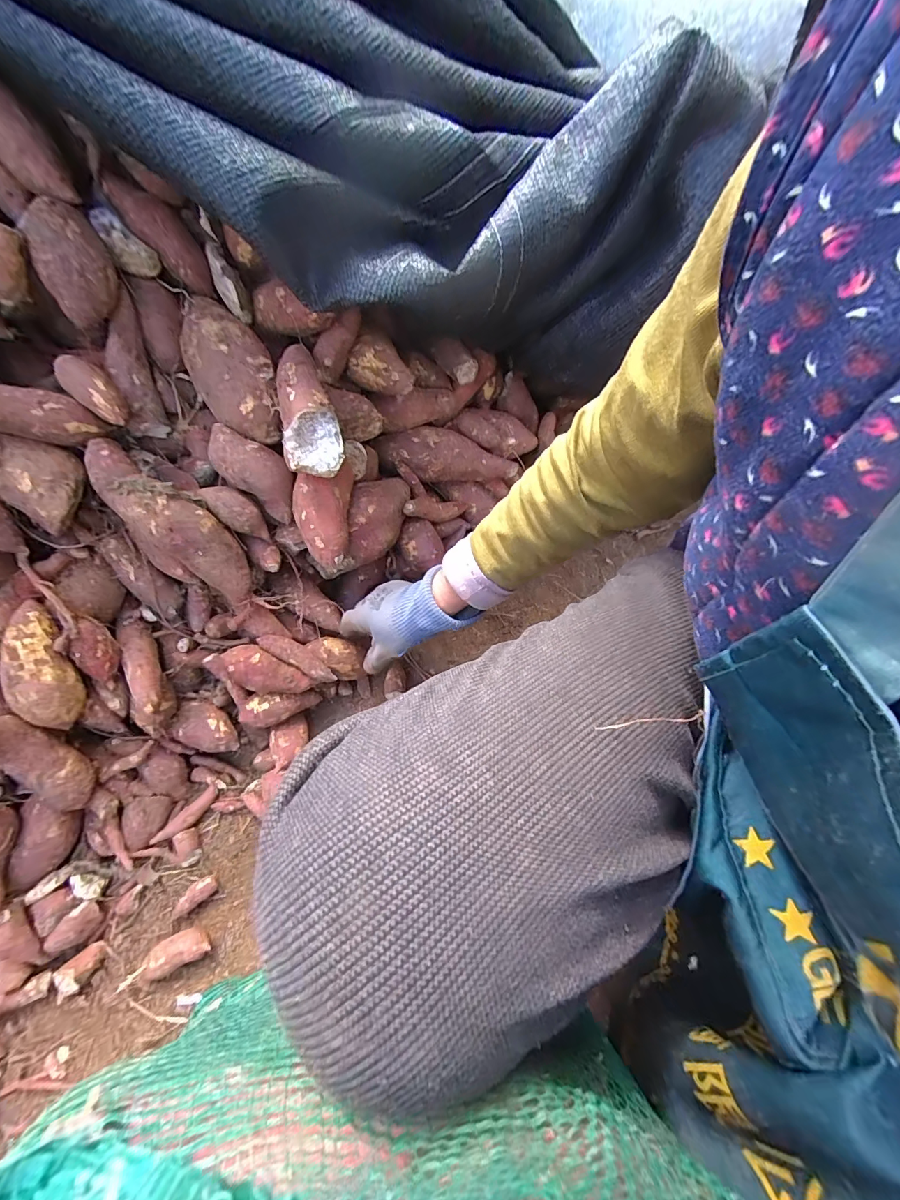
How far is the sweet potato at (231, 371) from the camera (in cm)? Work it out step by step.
Edge pixels: (198, 296), (266, 445)
Real size ~ 17.5 cm
Size in the image = sqrt((266 - 198)**2 + (445 - 296)**2) = 164 px
Focal length ~ 420 px
Distance from the camera = focal length * real size / size in the image = 420 * 17.5 / 164 = 44.8 cm
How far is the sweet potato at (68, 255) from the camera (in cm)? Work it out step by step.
Edge pixels: (31, 200), (109, 318)
Real size ~ 13.0 cm
Size in the image = sqrt((109 - 31)**2 + (318 - 200)**2) = 141 px
Distance from the camera = focal length * real size / size in the image = 420 * 13.0 / 141 = 38.7 cm
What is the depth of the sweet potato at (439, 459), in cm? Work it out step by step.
Edge pixels: (381, 462), (516, 464)
Real size ~ 19.2 cm
Size in the image = sqrt((516 - 381)**2 + (464 - 462)**2) = 135 px
Distance from the camera = focal length * real size / size in the image = 420 * 19.2 / 135 = 59.7 cm
